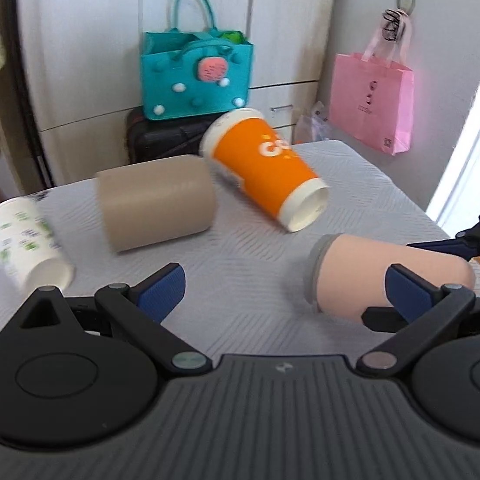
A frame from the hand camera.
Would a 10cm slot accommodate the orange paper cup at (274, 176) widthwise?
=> yes
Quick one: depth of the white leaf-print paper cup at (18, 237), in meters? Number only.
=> 0.199
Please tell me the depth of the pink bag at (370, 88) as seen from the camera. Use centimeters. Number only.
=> 94.8
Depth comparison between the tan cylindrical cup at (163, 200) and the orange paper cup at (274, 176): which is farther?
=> orange paper cup
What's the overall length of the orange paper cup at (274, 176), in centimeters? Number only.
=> 15.3
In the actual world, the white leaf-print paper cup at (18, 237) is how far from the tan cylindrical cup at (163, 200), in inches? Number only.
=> 5.4
